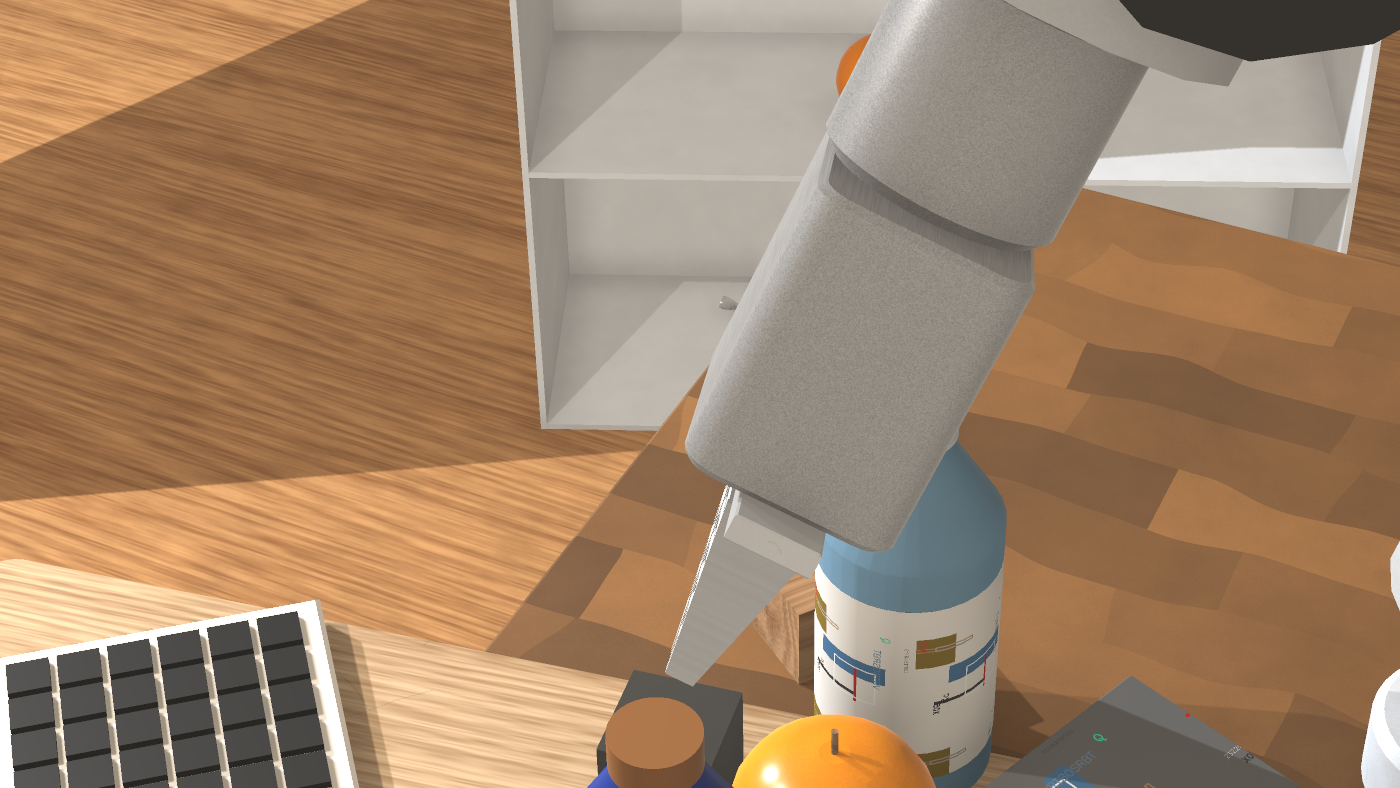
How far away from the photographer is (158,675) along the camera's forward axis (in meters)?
1.014

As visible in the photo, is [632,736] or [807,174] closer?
[807,174]

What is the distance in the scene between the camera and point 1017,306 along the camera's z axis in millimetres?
516

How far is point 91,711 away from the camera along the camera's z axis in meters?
0.996

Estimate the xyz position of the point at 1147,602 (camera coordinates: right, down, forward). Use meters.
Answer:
(0.176, 0.082, 1.057)

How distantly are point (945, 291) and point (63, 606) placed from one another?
0.636 meters

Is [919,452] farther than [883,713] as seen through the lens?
No

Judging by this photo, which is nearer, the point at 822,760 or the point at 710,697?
the point at 822,760

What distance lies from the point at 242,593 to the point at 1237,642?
1361 mm

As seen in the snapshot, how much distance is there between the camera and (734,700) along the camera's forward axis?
37.79 inches

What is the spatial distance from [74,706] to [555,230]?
149.2 cm

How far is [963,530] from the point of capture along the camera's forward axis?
90.4 cm

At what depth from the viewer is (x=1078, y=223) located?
1257 mm

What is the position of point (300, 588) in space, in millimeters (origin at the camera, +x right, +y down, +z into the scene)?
(-337, 164, 2265)

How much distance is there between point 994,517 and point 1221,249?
36.9 cm

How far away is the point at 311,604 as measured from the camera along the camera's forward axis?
1.043m

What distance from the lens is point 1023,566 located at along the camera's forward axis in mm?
1074

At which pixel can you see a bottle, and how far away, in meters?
(920, 624), 0.915 meters
